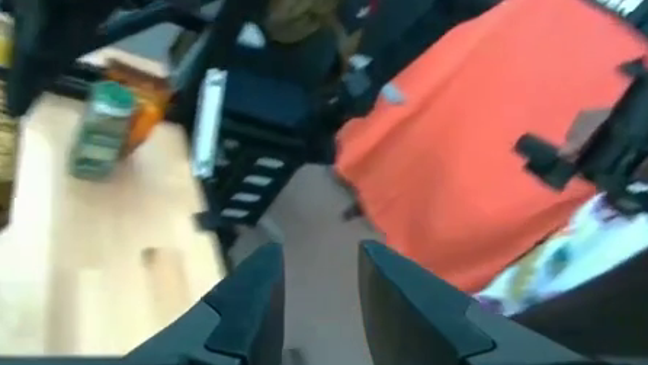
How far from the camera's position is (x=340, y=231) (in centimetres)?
234.3

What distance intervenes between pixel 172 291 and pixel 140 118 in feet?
0.658

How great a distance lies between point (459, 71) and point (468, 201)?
56.9 centimetres

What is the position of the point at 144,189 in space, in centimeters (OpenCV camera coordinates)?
(-21.8, 0.9, 55.2)

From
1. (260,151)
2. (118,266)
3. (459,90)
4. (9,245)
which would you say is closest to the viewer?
(9,245)

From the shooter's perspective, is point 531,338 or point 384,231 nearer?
point 531,338

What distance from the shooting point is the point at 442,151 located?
222.0 cm

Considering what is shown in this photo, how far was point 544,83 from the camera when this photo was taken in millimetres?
1885

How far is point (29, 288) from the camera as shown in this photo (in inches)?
14.94

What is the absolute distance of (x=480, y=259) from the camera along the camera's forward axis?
6.732 feet

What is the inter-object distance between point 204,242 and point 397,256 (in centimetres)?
47.9

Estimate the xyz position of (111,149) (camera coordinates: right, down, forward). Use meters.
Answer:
(-0.234, -0.037, 0.494)

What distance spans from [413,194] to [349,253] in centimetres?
42.9

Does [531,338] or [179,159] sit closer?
[531,338]

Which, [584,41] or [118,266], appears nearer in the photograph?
[118,266]

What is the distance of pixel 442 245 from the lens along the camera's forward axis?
7.241ft

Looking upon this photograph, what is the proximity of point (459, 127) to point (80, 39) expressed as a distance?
2.062 m

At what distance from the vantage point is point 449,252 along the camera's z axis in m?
2.171

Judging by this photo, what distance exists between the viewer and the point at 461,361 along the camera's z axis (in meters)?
0.060

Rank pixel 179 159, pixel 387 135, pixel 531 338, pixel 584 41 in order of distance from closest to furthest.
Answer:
1. pixel 531 338
2. pixel 179 159
3. pixel 584 41
4. pixel 387 135

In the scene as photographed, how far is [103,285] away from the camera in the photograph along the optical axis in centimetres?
42.4

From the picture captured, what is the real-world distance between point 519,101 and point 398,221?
2.614 ft

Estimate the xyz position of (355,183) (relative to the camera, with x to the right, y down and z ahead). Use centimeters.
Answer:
(16.1, 0.8, 259.2)
